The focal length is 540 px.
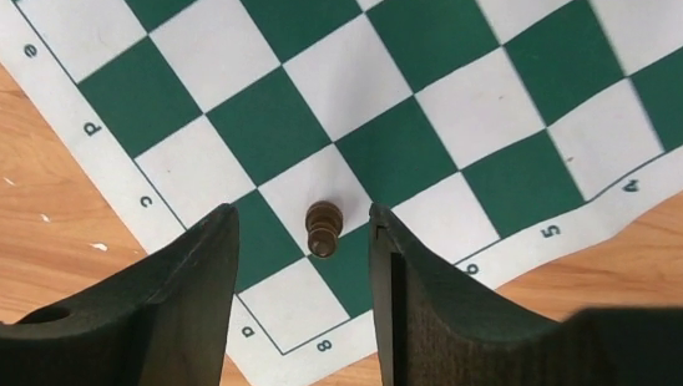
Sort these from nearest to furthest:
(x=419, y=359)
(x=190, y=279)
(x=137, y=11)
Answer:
1. (x=419, y=359)
2. (x=190, y=279)
3. (x=137, y=11)

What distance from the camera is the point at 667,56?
0.201 m

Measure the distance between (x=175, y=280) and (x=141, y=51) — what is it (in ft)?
0.451

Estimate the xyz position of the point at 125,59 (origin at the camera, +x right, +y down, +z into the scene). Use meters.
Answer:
(-0.084, -0.052, 0.200)

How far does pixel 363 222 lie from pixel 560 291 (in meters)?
0.093

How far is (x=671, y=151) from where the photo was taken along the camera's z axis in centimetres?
21.5

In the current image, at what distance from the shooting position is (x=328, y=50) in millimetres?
200

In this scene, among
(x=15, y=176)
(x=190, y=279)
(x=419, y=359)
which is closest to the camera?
(x=419, y=359)

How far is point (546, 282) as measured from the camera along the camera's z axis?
0.239 m

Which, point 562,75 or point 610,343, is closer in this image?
point 610,343

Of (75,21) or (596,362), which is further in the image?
(75,21)

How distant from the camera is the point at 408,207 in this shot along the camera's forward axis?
224 mm

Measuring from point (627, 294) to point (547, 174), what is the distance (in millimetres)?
70

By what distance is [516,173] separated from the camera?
218 mm

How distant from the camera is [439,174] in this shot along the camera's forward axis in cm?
21.9

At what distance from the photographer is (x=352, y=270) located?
235 mm

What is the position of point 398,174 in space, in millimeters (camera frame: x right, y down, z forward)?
(23, -8, 219)

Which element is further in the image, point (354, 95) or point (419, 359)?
point (354, 95)

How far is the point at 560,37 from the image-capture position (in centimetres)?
19.8

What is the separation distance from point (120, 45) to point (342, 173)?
10.0 centimetres

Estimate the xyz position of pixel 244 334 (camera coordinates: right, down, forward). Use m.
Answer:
(-0.044, 0.064, 0.247)

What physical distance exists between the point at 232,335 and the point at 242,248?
0.147 feet

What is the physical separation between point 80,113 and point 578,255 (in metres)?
0.215
